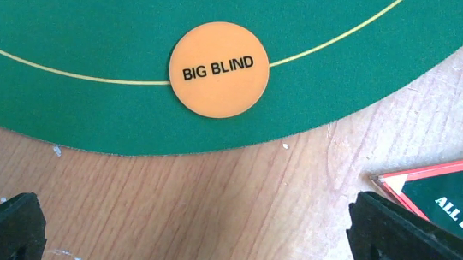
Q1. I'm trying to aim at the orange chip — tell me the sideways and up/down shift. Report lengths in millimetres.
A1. 13 millimetres to the right, 16 millimetres up

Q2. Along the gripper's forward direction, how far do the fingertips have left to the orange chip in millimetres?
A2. 85 millimetres

